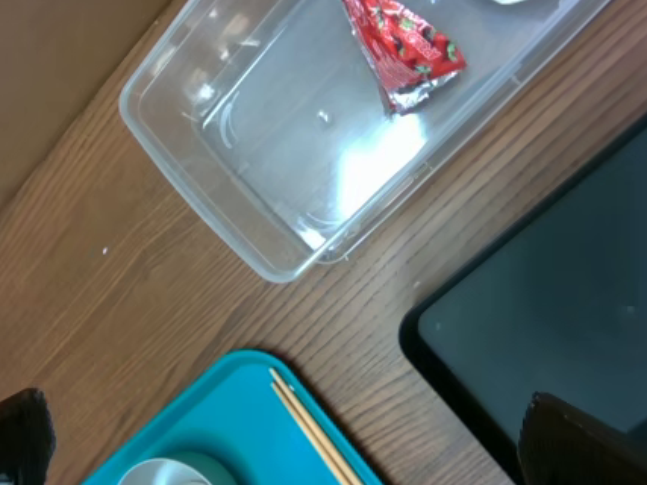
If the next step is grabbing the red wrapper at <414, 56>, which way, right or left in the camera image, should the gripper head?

right

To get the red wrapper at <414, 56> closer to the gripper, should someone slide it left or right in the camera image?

left

